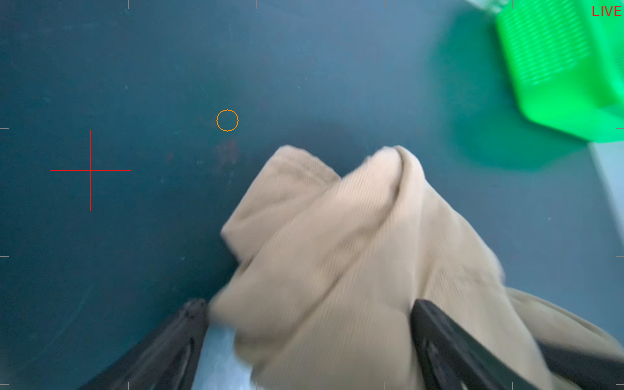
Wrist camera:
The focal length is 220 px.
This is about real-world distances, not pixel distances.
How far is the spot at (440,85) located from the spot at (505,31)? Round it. The spot at (505,31) lies at a distance from the spot at (440,85) of about 18 cm.
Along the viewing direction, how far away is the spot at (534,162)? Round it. The spot at (534,162) sits 32 cm from the camera.
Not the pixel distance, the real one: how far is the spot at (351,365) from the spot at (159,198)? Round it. The 3D distance between the spot at (351,365) and the spot at (159,198) comes to 12 cm.
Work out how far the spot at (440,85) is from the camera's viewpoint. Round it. In camera coordinates, the spot at (440,85) has a depth of 26 cm.
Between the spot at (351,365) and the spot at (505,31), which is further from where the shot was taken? Comparing the spot at (505,31) with the spot at (351,365), the object at greater depth is the spot at (505,31).
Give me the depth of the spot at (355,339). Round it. The z-distance from the camera to the spot at (355,339) is 8 cm.
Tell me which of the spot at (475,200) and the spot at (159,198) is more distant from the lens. Of the spot at (475,200) and the spot at (159,198), the one with the larger depth is the spot at (475,200).
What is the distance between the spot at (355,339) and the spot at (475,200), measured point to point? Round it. The 3D distance between the spot at (355,339) and the spot at (475,200) comes to 23 cm.
